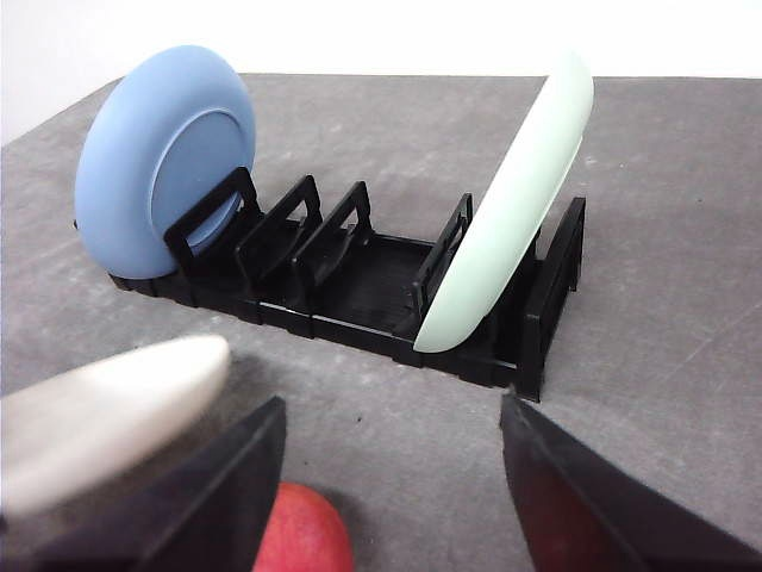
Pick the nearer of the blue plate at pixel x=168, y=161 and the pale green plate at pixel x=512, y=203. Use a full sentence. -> Comparing the blue plate at pixel x=168, y=161 and the pale green plate at pixel x=512, y=203, the smaller distance from the camera belongs to the pale green plate.
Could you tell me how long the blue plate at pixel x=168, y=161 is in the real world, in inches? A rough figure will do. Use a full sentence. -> Physically, the blue plate at pixel x=168, y=161 is about 7 in in length.
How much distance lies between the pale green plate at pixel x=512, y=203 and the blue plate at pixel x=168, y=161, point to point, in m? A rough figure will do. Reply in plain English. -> Straight-line distance, the pale green plate at pixel x=512, y=203 to the blue plate at pixel x=168, y=161: 0.28 m.
